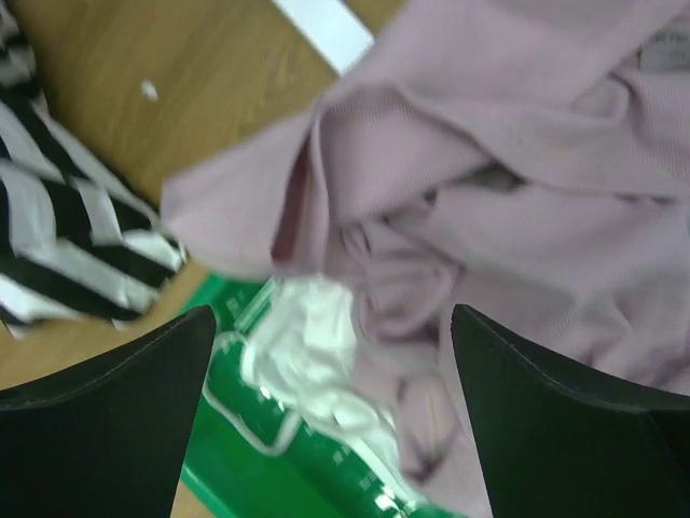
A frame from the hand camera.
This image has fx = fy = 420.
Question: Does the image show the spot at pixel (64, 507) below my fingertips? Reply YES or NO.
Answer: YES.

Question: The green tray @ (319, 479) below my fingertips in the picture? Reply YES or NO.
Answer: YES.

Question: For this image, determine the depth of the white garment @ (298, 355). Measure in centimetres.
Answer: Roughly 26.3 centimeters from the viewpoint.

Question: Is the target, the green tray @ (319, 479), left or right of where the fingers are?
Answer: left

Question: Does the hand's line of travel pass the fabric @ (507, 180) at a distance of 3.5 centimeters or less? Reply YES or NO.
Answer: NO

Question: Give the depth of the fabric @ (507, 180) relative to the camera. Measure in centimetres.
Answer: Maybe 20.4 centimeters.

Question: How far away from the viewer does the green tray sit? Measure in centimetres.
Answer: The green tray sits about 27.6 centimeters away.

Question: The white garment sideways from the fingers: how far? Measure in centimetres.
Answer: Looks like 2.5 centimeters to the left.

